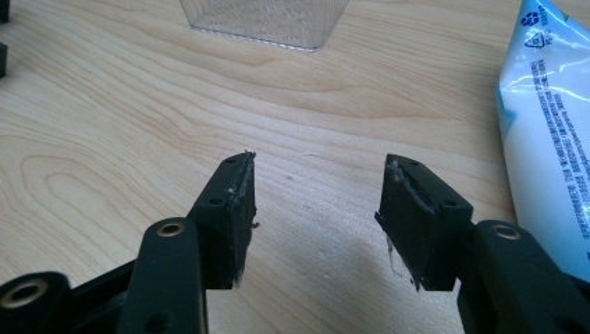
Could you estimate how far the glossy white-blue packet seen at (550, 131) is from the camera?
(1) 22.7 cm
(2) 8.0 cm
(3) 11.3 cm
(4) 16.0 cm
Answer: 3
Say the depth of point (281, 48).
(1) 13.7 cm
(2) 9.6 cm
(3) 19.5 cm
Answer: 3
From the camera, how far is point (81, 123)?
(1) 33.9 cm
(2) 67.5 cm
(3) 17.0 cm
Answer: 3
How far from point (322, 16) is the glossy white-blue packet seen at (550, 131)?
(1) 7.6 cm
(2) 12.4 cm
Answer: 2
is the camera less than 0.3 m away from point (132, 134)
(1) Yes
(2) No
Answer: 1
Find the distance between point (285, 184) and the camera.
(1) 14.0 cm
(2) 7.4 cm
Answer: 1
